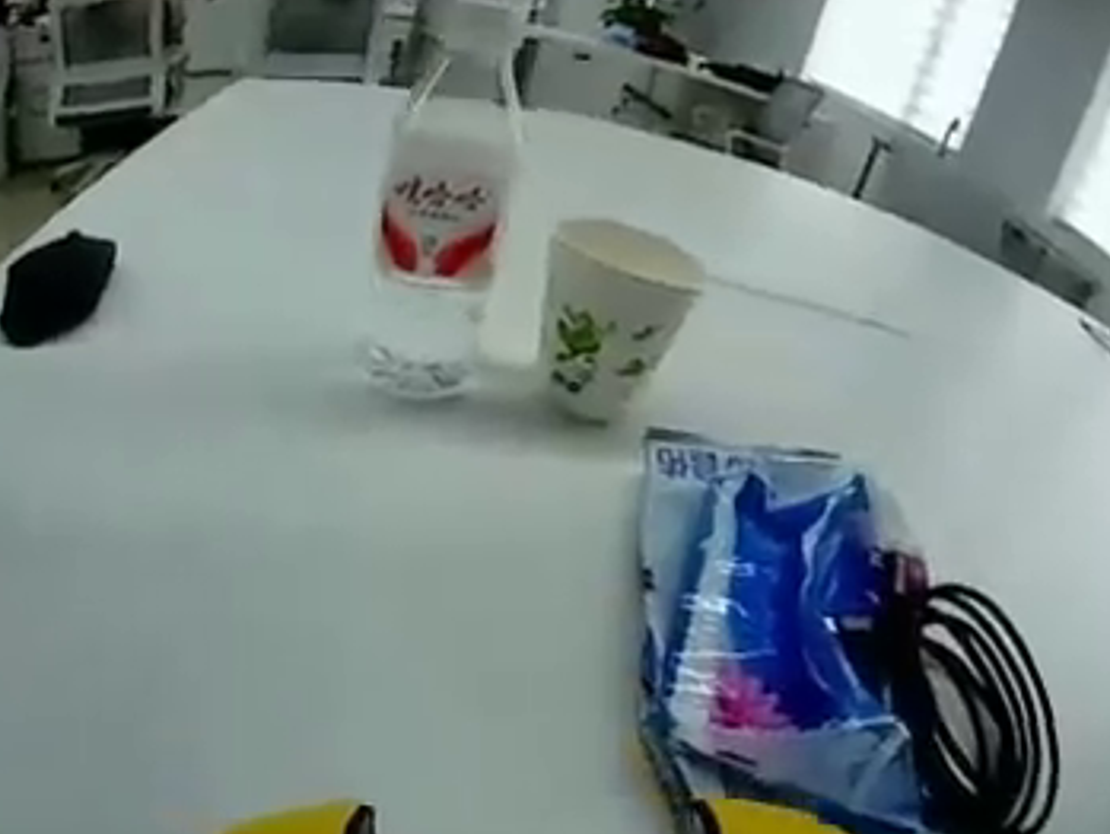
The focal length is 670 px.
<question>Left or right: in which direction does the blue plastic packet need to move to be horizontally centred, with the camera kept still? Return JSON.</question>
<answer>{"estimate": "left"}</answer>
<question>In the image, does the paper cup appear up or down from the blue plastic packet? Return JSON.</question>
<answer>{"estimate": "up"}</answer>
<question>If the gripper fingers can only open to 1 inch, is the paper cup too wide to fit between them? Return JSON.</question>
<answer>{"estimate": true}</answer>
